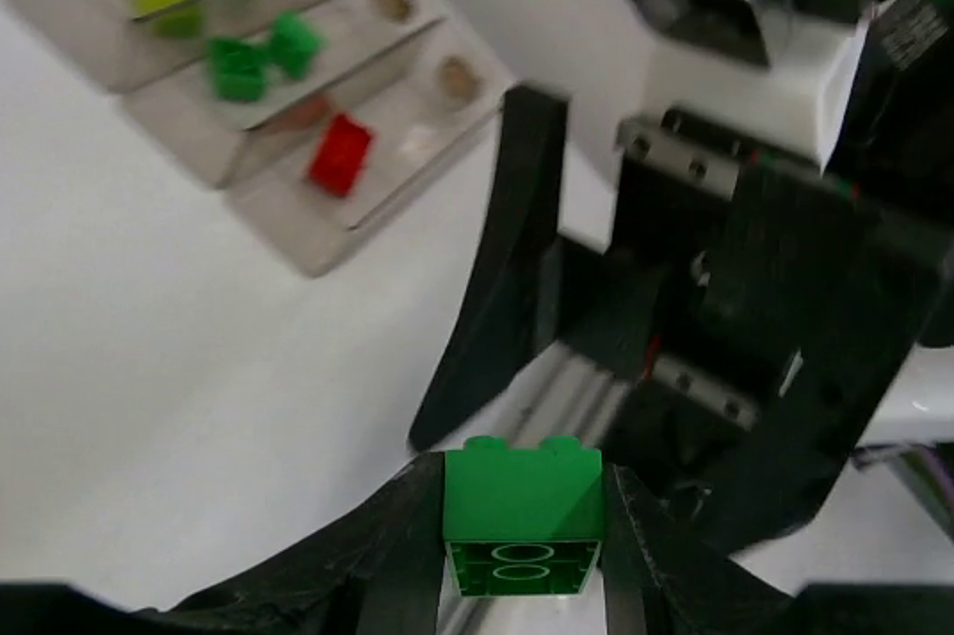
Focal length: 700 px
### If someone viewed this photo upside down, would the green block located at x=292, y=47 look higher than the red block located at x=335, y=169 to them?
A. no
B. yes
A

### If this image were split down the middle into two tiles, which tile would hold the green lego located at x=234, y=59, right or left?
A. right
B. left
B

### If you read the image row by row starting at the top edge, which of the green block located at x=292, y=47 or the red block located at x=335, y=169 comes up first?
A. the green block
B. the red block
A

